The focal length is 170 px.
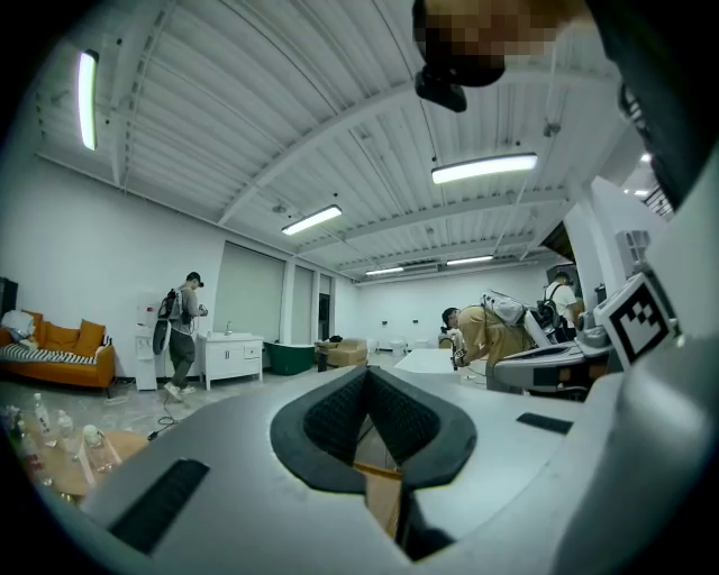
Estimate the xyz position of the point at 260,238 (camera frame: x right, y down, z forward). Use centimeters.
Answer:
(-206.0, -92.0, 301.9)

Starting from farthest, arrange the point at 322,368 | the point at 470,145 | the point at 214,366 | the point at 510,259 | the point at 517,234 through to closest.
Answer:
the point at 510,259, the point at 517,234, the point at 214,366, the point at 470,145, the point at 322,368

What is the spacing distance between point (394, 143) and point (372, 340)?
16.642ft

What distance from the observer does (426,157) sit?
1575 millimetres

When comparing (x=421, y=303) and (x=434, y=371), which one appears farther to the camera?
(x=421, y=303)

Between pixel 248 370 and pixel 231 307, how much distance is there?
118.1cm

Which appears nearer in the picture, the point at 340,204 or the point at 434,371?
the point at 434,371

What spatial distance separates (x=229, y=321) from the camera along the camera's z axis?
2457 mm

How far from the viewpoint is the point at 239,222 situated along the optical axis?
2.630m

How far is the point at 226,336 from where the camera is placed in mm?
2218

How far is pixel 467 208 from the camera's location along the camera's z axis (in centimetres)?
220.4

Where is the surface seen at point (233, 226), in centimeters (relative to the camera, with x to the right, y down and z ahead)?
(-234.0, -105.1, 252.4)

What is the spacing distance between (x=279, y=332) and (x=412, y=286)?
3.846 m

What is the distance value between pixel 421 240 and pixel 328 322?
3472 millimetres

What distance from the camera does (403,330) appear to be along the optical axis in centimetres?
498.6

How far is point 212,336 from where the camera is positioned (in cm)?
202.5

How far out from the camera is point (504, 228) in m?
2.580
